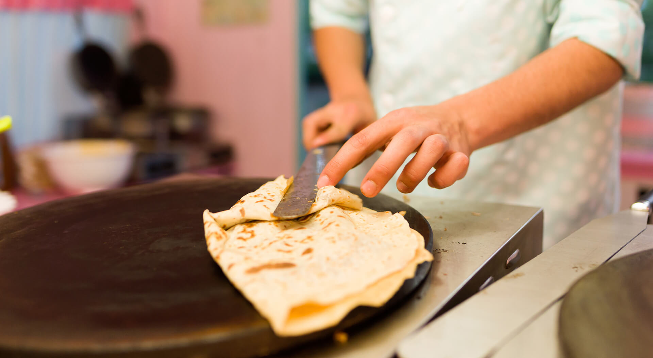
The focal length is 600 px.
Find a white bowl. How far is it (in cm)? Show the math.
Pixel: (89, 163)
Opposite edges: (47, 165), (132, 162)
Apparent size = √((132 − 47)² + (165 − 162)²) = 85 px
Physical size ≈ 21.4 cm
Distance from the camera = focal length × physical size ÷ apparent size = 600 × 21.4 ÷ 85 = 151.1 cm
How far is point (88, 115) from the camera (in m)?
2.06
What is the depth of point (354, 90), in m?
1.17
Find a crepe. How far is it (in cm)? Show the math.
Pixel: (311, 257)
Opposite edges: (207, 247), (431, 259)
Apparent size = √((431 − 207)² + (259 − 247)²) = 224 px
Physical size ≈ 21.6 cm
Distance from the camera = focal length × physical size ÷ apparent size = 600 × 21.6 ÷ 224 = 57.9 cm
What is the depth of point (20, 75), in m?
1.85
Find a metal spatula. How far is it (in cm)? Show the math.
Pixel: (305, 183)
Opposite edges: (284, 218), (329, 144)
Apparent size = √((329 − 284)² + (218 − 144)²) = 87 px
Physical size ≈ 10.7 cm
Distance from the camera = focal length × physical size ÷ apparent size = 600 × 10.7 ÷ 87 = 73.8 cm
